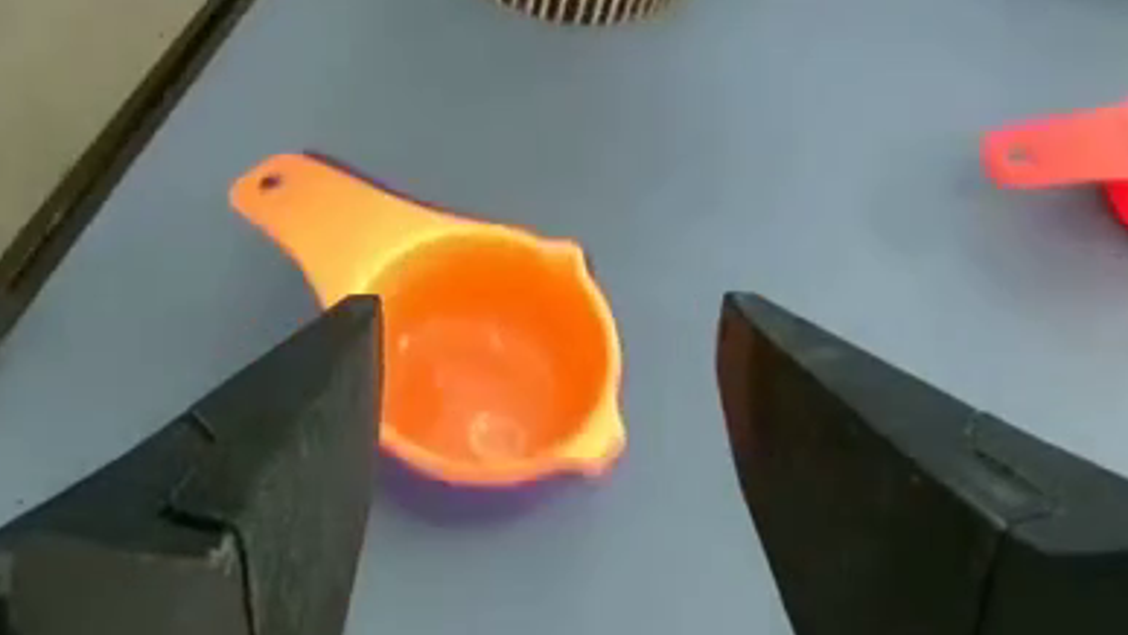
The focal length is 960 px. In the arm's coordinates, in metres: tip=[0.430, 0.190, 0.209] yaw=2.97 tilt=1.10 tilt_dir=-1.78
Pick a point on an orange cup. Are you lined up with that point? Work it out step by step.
Orange cup: at (499, 417)
Going straight down, the gripper lands: below the image
Offset right in the image ≈ 0.005 m
Offset up in the image ≈ 0.079 m
Image right, in the arm's axes = (cos(yaw), sin(yaw)) = (cos(2.97), sin(2.97)) = (-0.985, 0.171)
Image up, in the arm's axes = (-sin(yaw), cos(yaw)) = (-0.171, -0.985)
Move = offset right × image right + offset up × image up = 0.005 × (-0.985, 0.171) + 0.079 × (-0.171, -0.985) = (-0.018, -0.077) m
New position = tip + move = (0.430, 0.190) + (-0.018, -0.077) = (0.412, 0.113) m
Distance to move = √((-0.018)² + (-0.077)²) = 0.079 m
Lined up (within 0.02 m)? 0.079 ≥ 0.02, so no
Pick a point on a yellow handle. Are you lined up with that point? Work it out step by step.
Yellow handle: at (345, 222)
Going straight down, the gripper lands: below the image
Offset right in the image ≈ -0.044 m
Offset up in the image ≈ 0.125 m
Image right, in the arm's axes = (cos(yaw), sin(yaw)) = (cos(2.97), sin(2.97)) = (-0.985, 0.171)
Image up, in the arm's axes = (-sin(yaw), cos(yaw)) = (-0.171, -0.985)
Move = offset right × image right + offset up × image up = -0.044 × (-0.985, 0.171) + 0.125 × (-0.171, -0.985) = (0.022, -0.131) m
New position = tip + move = (0.430, 0.190) + (0.022, -0.131) = (0.452, 0.059) m
Distance to move = √(0.022² + (-0.131)²) = 0.133 m
Lined up (within 0.02 m)? 0.133 ≥ 0.02, so no
